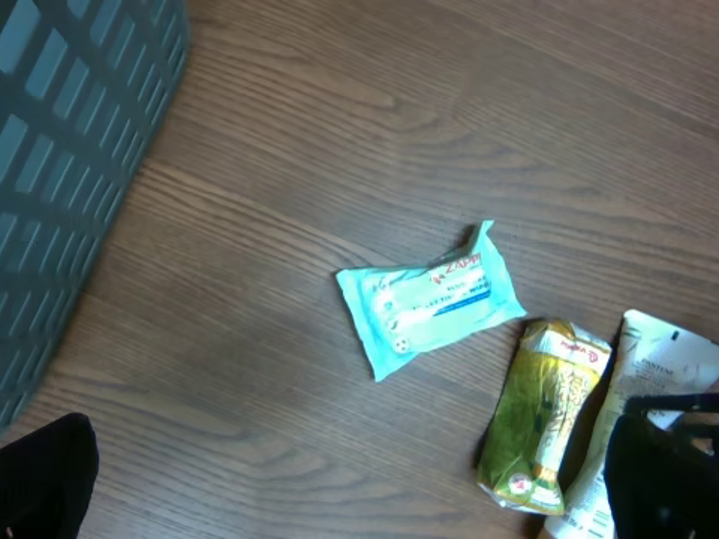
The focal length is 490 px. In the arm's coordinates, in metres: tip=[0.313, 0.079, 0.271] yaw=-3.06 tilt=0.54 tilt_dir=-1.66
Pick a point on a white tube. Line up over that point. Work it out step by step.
White tube: at (673, 361)
Spot straight below the gripper: (304, 343)
Gap right in the image ~ 0.276 m
Gap up in the image ~ -0.011 m
Image right, in the arm's axes = (cos(yaw), sin(yaw)) = (cos(-3.06), sin(-3.06)) = (-0.997, -0.082)
Image up, in the arm's axes = (-sin(yaw), cos(yaw)) = (0.082, -0.997)
Move = gap right * image right + gap up * image up = 0.276 * (-0.997, -0.082) + (-0.011) * (0.082, -0.997) = (-0.276, -0.012) m
New position = tip + move = (0.313, 0.079) + (-0.276, -0.012) = (0.037, 0.067) m
Distance to move = sqrt((-0.276)**2 + (-0.012)**2) = 0.276 m
Lined up already (within 0.02 m)? 0.276 >= 0.02, so no
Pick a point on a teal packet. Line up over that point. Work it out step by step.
Teal packet: at (420, 307)
Spot straight below the gripper: (304, 343)
Gap right in the image ~ 0.082 m
Gap up in the image ~ 0.027 m
Image right, in the arm's axes = (cos(yaw), sin(yaw)) = (cos(-3.06), sin(-3.06)) = (-0.997, -0.082)
Image up, in the arm's axes = (-sin(yaw), cos(yaw)) = (0.082, -0.997)
Move = gap right * image right + gap up * image up = 0.082 * (-0.997, -0.082) + 0.027 * (0.082, -0.997) = (-0.080, -0.034) m
New position = tip + move = (0.313, 0.079) + (-0.080, -0.034) = (0.233, 0.045) m
Distance to move = sqrt((-0.080)**2 + (-0.034)**2) = 0.087 m
Lined up already (within 0.02 m)? 0.087 >= 0.02, so no
